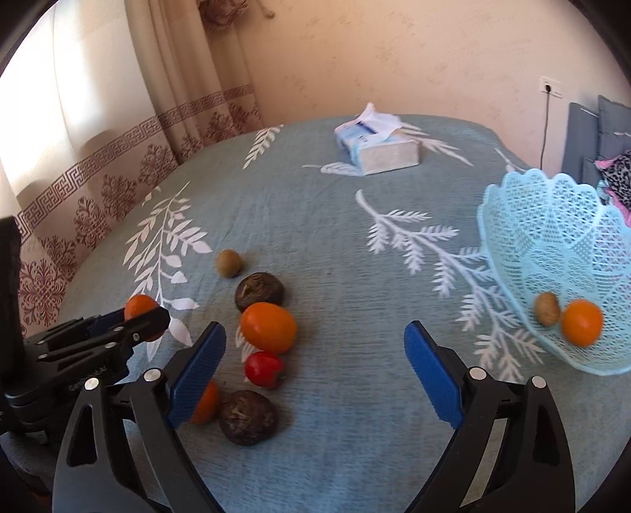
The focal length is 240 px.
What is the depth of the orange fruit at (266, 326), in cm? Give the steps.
Actual span ≈ 3.9 cm
Edge pixels: (240, 319), (295, 334)
Span in the image = sqrt((295 - 240)^2 + (334 - 319)^2) = 57 px
Distance from the camera = focal length * actual span / span in the image = 240 * 3.9 / 57 = 16.4 cm
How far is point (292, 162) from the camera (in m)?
0.398
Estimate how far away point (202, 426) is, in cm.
12.9
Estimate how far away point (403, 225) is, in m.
0.235
